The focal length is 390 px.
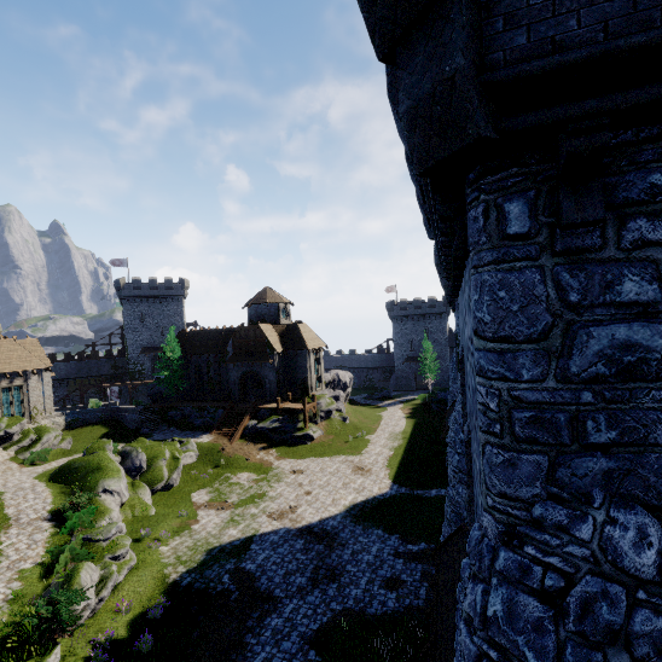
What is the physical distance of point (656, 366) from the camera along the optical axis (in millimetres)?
3720

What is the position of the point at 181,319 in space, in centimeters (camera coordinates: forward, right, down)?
(6724, -2662, -185)

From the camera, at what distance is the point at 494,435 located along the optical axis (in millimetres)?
4216

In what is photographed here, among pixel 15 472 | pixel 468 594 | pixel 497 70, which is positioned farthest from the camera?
pixel 15 472

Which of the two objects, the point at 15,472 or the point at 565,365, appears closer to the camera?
the point at 565,365

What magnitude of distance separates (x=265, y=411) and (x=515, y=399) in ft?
130

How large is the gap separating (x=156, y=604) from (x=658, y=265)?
21.3m

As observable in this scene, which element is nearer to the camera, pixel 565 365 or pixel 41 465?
pixel 565 365

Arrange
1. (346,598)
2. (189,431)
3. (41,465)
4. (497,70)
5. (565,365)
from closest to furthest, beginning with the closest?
(497,70)
(565,365)
(346,598)
(41,465)
(189,431)

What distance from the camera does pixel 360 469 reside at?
32.3 meters

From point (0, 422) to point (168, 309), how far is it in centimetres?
3729

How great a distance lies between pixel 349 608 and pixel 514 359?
17.4 m

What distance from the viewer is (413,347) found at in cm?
7409

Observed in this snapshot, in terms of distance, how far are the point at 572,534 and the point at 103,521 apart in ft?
79.8

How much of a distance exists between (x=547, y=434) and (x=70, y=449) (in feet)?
131

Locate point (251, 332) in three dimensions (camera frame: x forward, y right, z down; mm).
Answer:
(44704, -9362, 346)

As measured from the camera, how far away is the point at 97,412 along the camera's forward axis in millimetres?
42839

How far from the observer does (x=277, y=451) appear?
3720 centimetres

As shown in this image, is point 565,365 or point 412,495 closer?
point 565,365

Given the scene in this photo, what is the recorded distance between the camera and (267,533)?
2248 centimetres

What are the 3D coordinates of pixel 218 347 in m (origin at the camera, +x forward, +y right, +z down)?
(49.41, -14.80, 2.26)

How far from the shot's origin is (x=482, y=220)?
4.24 meters

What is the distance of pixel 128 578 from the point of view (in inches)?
695
